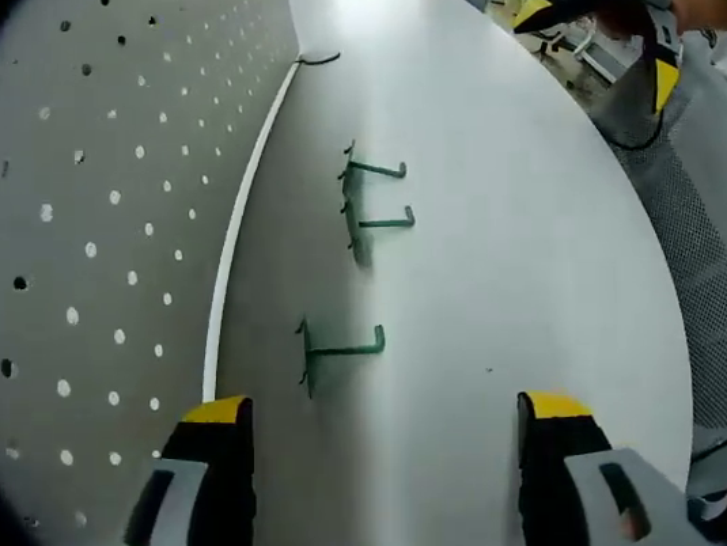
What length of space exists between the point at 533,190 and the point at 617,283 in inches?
3.77

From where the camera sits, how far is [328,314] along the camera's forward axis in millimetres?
161

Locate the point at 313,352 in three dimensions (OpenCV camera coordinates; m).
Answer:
(-0.028, 0.043, 0.151)

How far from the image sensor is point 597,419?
0.113m

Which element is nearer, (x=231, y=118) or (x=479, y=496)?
(x=479, y=496)

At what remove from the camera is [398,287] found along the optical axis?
0.163m

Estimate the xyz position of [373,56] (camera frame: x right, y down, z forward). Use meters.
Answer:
(0.007, -0.279, 0.295)

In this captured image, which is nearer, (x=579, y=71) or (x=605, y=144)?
(x=605, y=144)

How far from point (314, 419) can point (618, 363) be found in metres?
0.191

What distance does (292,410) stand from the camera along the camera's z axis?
0.458ft

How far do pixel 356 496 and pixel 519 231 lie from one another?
0.188 metres

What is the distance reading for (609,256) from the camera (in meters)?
0.154

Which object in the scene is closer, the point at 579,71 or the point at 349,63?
the point at 349,63

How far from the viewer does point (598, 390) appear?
0.120m

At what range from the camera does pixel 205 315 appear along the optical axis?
6.00 inches

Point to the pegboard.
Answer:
[94,205]

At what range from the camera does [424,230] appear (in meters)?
0.177

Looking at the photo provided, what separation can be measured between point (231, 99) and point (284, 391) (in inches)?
7.86

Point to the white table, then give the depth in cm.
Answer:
(488, 246), 16.8 cm
